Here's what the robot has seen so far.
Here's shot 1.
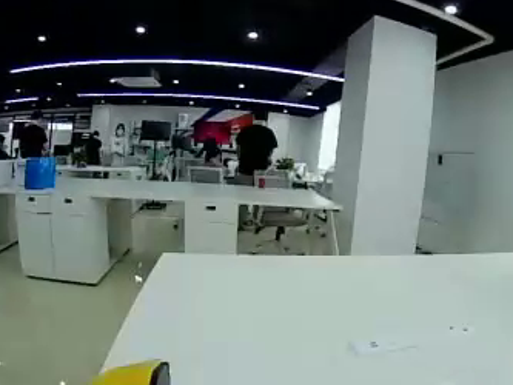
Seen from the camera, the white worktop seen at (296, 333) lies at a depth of 0.56 metres.
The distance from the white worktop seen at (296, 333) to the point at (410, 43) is 3.25 metres.
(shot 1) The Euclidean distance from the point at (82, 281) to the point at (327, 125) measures 4.14 metres.
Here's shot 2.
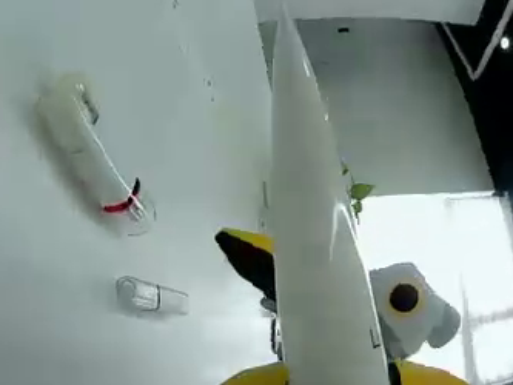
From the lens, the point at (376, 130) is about 2.78 metres away.
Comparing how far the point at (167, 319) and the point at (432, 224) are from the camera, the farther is the point at (432, 224).
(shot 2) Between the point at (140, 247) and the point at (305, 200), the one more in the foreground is the point at (305, 200).
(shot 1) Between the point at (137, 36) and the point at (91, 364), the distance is 4.31 metres.
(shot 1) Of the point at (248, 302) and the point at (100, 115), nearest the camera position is the point at (248, 302).
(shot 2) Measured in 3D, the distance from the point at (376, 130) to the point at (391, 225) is 0.90 metres.
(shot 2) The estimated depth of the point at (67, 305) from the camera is 0.22 metres.
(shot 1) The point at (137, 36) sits 4.23 metres from the camera.
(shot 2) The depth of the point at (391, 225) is 2.47 metres.
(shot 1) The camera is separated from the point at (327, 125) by 5.09 metres.
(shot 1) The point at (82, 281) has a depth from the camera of 2.55 metres.
